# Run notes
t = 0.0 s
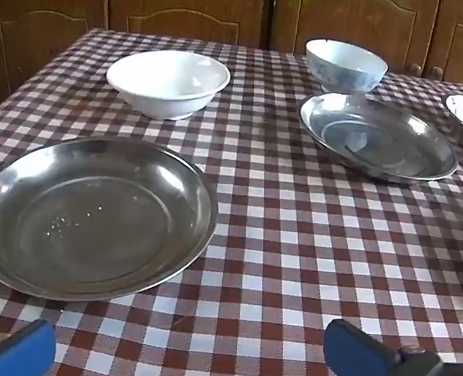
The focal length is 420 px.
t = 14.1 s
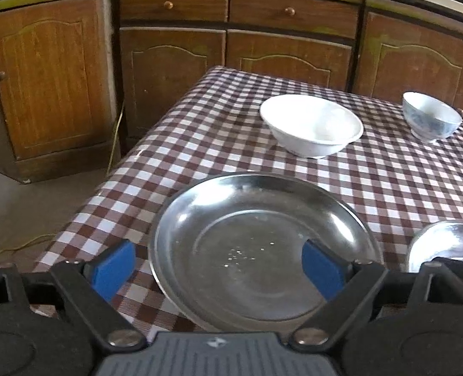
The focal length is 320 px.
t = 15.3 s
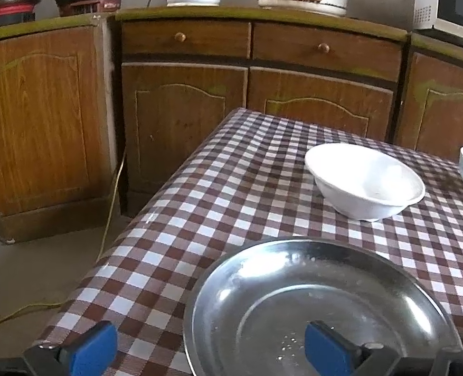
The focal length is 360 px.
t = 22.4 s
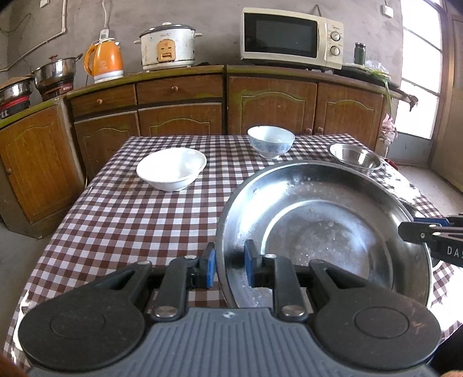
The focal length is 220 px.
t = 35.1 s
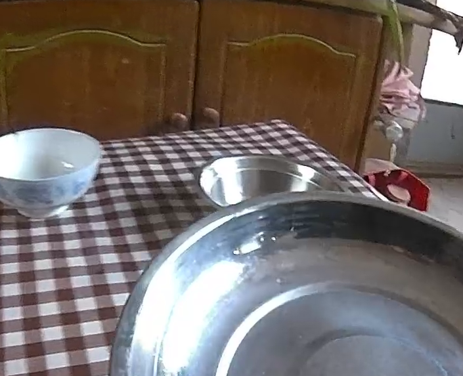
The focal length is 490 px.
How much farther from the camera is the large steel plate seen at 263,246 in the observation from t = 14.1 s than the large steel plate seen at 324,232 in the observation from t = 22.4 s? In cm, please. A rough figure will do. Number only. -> 12
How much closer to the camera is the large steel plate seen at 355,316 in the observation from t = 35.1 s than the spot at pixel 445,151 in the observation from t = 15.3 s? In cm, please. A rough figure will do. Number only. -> 58
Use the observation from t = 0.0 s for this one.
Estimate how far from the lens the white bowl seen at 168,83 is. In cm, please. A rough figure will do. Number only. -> 54
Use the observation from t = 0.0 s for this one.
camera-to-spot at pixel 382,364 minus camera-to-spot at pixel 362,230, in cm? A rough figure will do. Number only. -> -28
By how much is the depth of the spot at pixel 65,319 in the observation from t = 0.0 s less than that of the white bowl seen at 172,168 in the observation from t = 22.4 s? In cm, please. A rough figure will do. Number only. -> 23
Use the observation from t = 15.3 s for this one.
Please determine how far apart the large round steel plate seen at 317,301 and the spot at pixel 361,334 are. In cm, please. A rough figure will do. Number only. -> 5
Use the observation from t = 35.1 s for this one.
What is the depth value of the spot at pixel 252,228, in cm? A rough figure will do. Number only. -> 21
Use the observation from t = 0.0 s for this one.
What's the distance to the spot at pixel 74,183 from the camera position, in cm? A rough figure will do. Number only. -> 39
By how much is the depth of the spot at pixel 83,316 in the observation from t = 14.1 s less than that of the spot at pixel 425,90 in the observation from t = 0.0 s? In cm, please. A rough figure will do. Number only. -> 65
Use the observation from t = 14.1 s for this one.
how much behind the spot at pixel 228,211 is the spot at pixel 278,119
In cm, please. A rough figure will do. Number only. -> 13
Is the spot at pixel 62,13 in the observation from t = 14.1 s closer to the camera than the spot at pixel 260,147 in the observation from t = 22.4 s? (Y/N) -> N
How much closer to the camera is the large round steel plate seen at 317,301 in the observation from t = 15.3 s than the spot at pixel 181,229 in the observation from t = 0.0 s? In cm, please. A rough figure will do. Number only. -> 6
